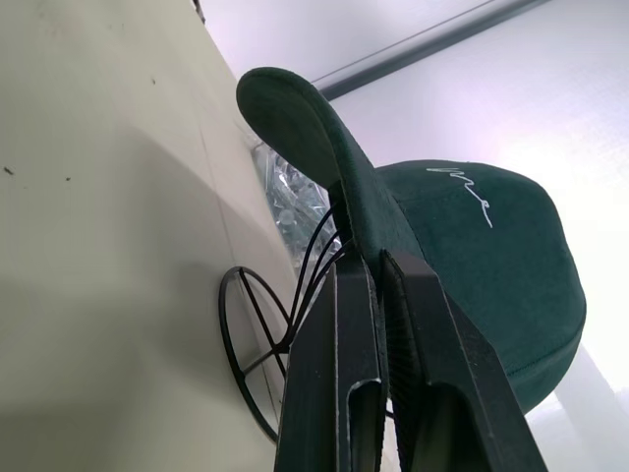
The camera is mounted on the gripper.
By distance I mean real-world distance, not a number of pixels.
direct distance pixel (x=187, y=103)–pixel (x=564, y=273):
33.2cm
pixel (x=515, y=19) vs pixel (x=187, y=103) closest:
pixel (x=187, y=103)
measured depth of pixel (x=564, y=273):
18.8cm
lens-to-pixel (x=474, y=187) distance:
20.0cm
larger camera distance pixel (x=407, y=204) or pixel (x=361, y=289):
pixel (x=407, y=204)
